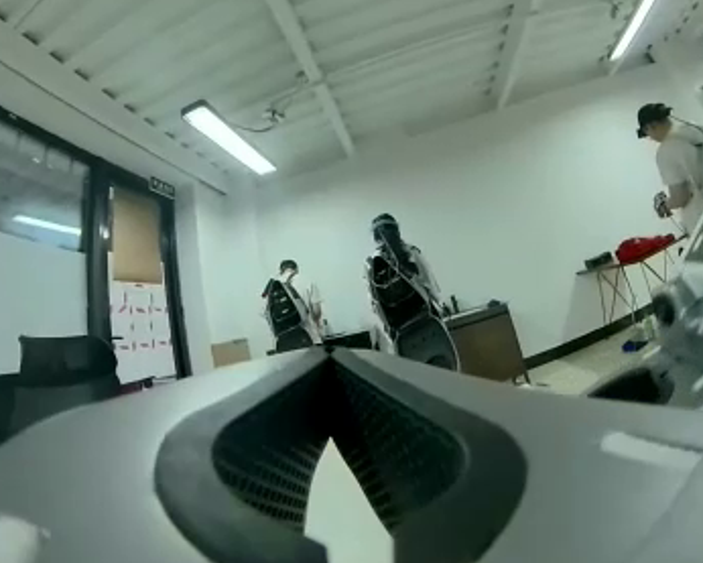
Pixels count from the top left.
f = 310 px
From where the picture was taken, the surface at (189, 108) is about 159.1 cm away.
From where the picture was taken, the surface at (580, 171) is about 283.5 cm away.
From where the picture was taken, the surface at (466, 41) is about 208.6 cm away.
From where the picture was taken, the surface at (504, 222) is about 302.4 cm away.
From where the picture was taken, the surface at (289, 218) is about 345.4 cm away.
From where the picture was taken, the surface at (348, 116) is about 286.3 cm away.
